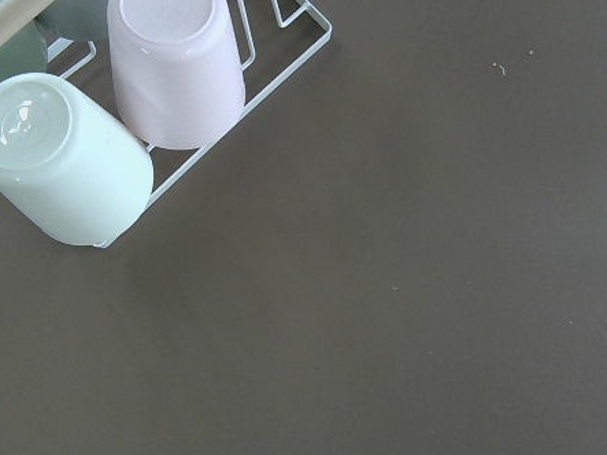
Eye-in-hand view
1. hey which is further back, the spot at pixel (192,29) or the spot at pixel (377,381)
spot at pixel (377,381)
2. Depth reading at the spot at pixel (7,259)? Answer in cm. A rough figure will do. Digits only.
43
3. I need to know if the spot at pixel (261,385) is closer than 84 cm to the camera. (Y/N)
Y.
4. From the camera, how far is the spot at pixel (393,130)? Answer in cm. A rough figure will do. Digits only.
46
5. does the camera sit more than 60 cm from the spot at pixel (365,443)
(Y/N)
N.
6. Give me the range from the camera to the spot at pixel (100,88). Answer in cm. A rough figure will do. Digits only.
45
